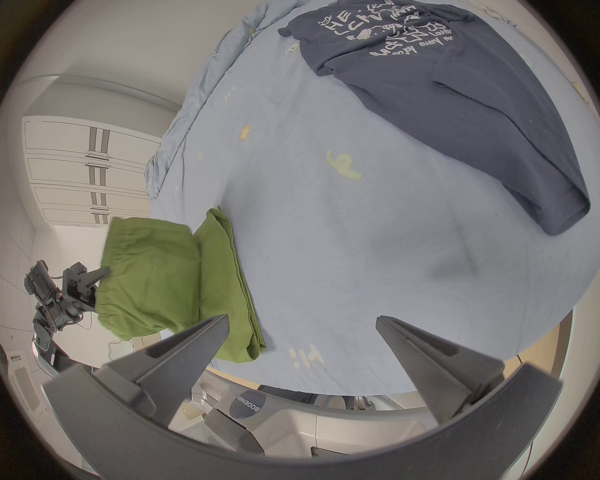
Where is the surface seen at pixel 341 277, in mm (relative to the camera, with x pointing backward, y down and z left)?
(-160, 38, -42)

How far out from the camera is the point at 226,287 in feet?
0.80

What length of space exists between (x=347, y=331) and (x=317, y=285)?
0.194ft

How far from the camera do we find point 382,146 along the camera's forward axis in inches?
5.43

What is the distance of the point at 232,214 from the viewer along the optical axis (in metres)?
0.27

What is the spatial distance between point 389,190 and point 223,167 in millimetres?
317

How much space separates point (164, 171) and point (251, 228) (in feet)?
2.88

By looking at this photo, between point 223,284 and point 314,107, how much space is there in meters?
0.30

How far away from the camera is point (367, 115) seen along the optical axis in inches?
5.70

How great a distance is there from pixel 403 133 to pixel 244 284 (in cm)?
28.4

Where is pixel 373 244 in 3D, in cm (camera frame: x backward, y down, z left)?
(-14.3, 0.4, -6.9)

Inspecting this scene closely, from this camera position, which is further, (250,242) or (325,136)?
(250,242)

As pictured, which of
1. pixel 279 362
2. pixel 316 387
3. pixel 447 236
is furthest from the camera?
pixel 279 362

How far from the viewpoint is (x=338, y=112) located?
6.46 inches

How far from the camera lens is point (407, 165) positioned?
12.5cm

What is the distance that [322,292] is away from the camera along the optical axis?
0.17m

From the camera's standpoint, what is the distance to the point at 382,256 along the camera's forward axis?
138 mm

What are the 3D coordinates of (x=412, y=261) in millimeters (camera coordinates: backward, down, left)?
(-122, 19, -98)

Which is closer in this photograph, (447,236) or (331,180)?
(447,236)

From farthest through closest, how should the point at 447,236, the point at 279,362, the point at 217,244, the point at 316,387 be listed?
1. the point at 217,244
2. the point at 279,362
3. the point at 316,387
4. the point at 447,236

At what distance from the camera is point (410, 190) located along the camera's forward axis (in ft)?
0.41

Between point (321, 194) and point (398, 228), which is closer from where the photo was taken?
point (398, 228)

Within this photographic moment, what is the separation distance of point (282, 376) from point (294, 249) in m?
0.19
